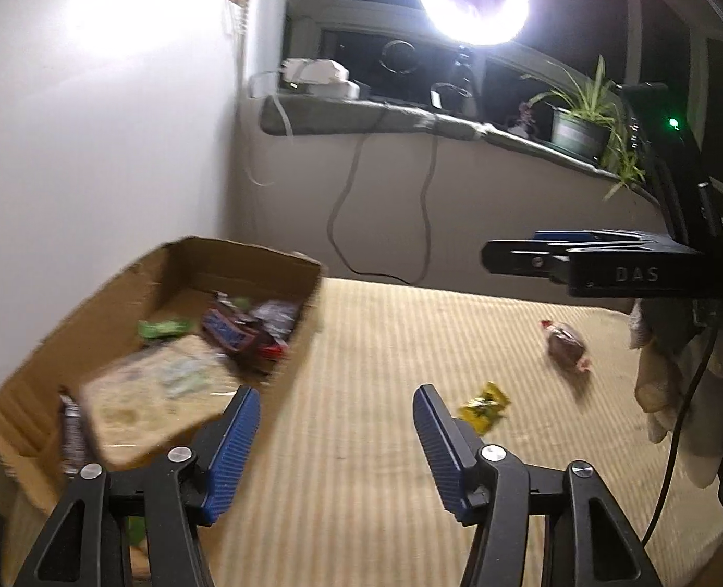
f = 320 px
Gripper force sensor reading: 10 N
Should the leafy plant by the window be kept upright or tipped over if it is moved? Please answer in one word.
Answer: Upright
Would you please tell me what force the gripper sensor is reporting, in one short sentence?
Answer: The gripper force sensor is reporting 10 N.
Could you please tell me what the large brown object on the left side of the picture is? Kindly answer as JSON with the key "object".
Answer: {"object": "open cardboard box"}
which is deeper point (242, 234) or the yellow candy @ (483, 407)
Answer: Point (242, 234) is more distant.
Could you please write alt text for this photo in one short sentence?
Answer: A robot gripper faces a table with wrapped sweets and an open cardboard box, beneath a bright lamp by a window.
